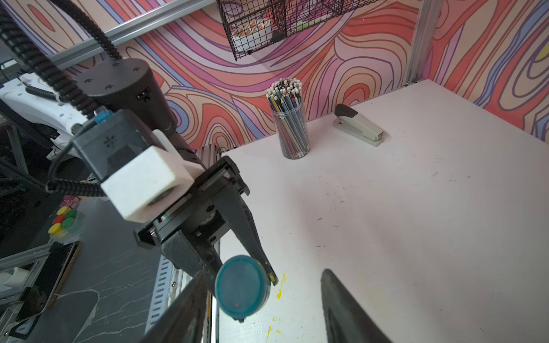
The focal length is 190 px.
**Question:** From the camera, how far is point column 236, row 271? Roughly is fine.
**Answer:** Point column 236, row 271 sits about 13 cm away.

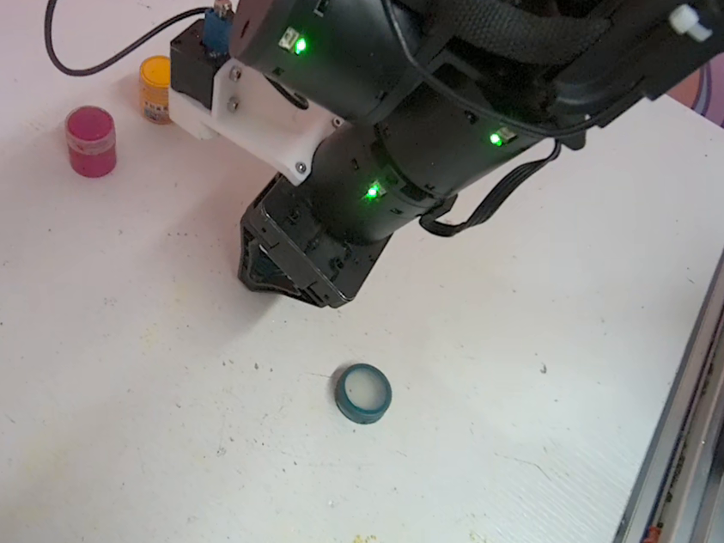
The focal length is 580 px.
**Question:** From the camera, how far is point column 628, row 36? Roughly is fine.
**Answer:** Point column 628, row 36 sits about 20 cm away.

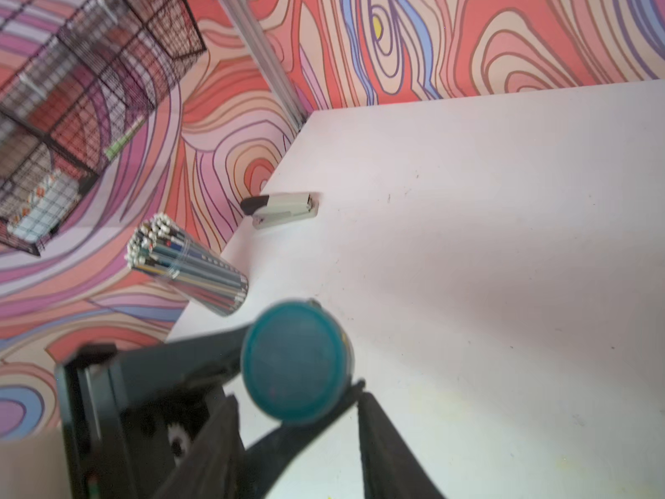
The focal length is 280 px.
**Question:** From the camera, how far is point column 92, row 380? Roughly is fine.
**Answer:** Point column 92, row 380 sits about 10 cm away.

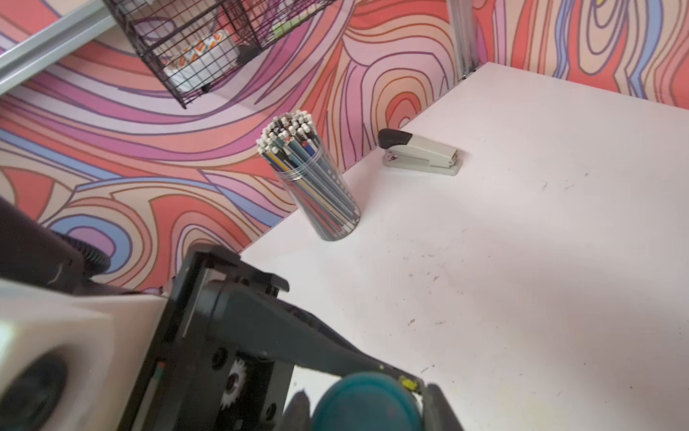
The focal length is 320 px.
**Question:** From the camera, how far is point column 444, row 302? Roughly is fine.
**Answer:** Point column 444, row 302 sits about 39 cm away.

